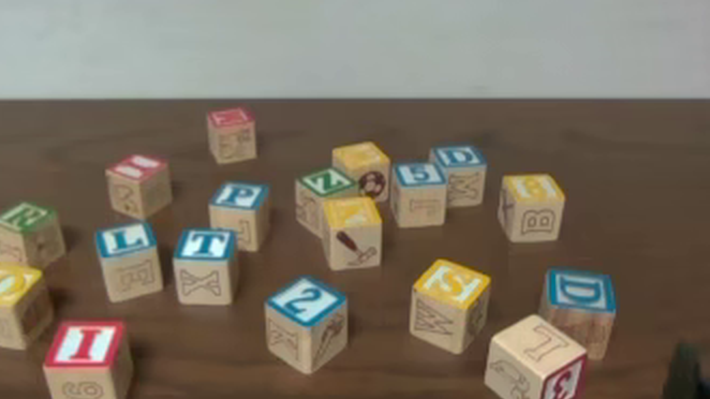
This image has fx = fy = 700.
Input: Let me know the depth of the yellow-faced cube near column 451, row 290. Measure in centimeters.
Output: approximately 34.3 cm
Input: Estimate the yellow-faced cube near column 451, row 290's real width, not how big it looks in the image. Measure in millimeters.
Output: approximately 40 mm
